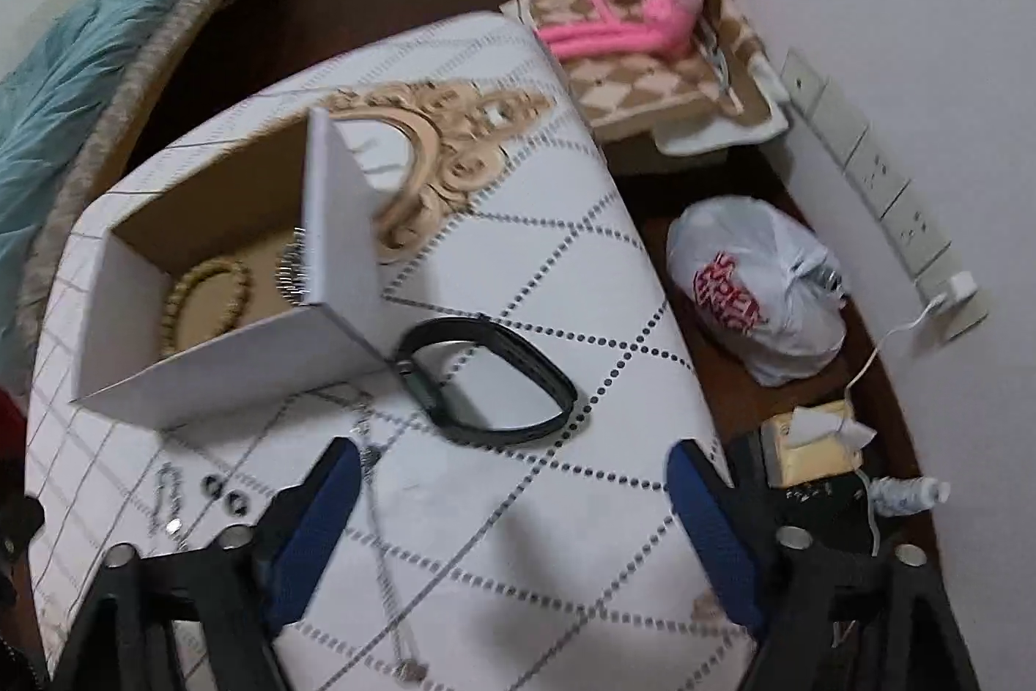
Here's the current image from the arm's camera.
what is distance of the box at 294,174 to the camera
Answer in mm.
Roughly 230 mm.
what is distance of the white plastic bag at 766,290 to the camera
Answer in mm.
Roughly 473 mm.
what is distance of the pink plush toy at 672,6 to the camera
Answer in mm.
Roughly 484 mm.
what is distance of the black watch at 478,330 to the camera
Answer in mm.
Roughly 194 mm.
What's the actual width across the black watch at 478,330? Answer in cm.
Maybe 7.1 cm.
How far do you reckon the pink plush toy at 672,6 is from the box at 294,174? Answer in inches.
About 21.9 in, straight-line.
